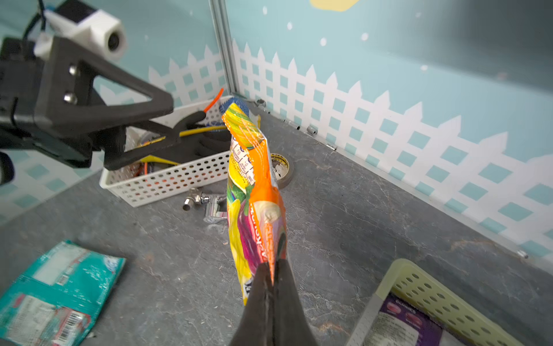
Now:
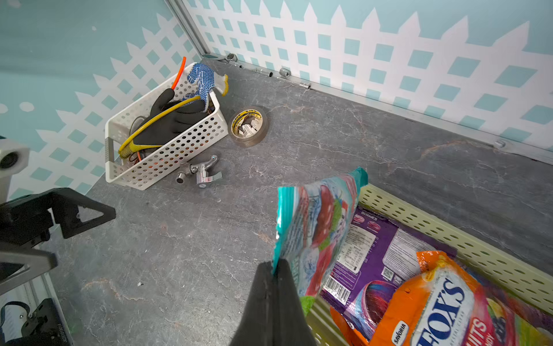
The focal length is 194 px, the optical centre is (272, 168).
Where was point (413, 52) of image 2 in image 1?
[448, 147]
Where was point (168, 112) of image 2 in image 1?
[194, 132]
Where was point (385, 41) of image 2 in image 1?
[423, 131]
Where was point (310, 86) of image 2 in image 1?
[336, 149]
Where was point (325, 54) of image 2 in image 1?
[359, 126]
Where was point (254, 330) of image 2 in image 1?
on the gripper
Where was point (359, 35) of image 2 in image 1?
[399, 119]
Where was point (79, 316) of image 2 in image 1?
out of view
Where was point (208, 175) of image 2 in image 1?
[220, 209]
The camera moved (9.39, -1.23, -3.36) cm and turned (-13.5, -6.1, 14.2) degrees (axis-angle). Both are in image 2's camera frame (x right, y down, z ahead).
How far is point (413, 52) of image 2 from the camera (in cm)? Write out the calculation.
Same point in image 1: (448, 147)
Lens distortion: small, but non-square pixels can throw off triangulation
Depth ~ 33.1 cm
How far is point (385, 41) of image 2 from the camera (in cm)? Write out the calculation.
Same point in image 1: (423, 131)
Lens distortion: small, but non-square pixels can throw off triangulation
Depth ~ 34.4 cm
